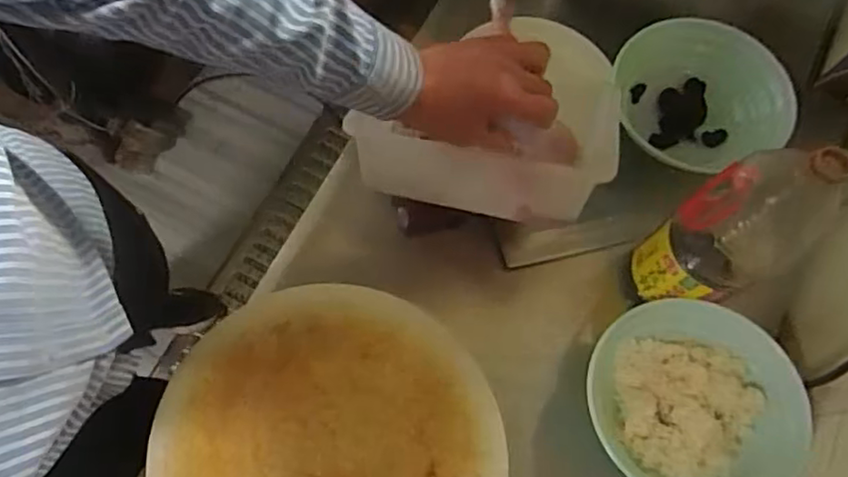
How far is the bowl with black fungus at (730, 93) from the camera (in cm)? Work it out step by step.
Endpoints: (619, 93), (796, 93)
Physical size ≈ 23.5 cm
Apparent size = 796 − 619 = 177 px
Focal length ≈ 620 px
Depth = focal length × physical size ÷ apparent size = 620 × 23.5 ÷ 177 = 82.3 cm
